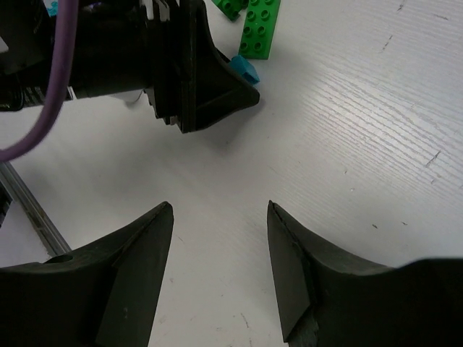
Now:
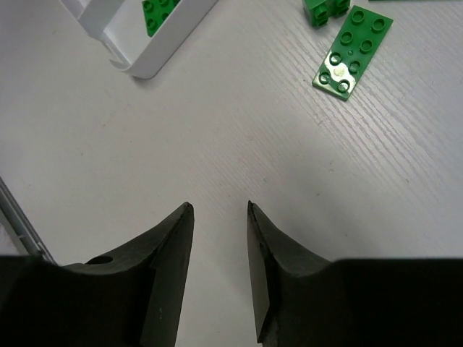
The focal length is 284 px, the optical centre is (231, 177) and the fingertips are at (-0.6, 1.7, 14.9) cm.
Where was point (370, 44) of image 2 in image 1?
[267, 12]
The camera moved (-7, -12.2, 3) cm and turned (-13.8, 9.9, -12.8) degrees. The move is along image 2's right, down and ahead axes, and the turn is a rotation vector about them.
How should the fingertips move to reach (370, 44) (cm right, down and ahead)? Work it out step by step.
Same point in image 1: (267, 12)
Lens distortion: small
Without the rotation = (267, 12) rotated by (13.8, -9.9, 12.8) degrees = (270, -82)
Shift in y = -82 − 44 = -126 px
Pixels from centre = -82 − 177 = -259 px
Depth = (focal length × move down − pixels from centre × move ahead) / shift = (284 × (-12.2) − (-259) × 3) / (-126) = (-3464.8 − (-777)) / (-126) = -2687.8 / (-126) = 21.3 cm
Right of the camera = (x − centre x) × depth / focal length = (370 − 231) × 21.3 / 284 = 10.4 cm
Down from the camera = (y − centre y) × depth / focal length = (44 − 177) × 21.3 / 284 = -10.0 cm
Offset = (right, down, depth) − fingertips = (10.4, -10.0, 21.3) − (-0.6, 1.7, 14.9) = (11.0, -11.7, 6.4) cm
Is that point where the fingertips would close? no
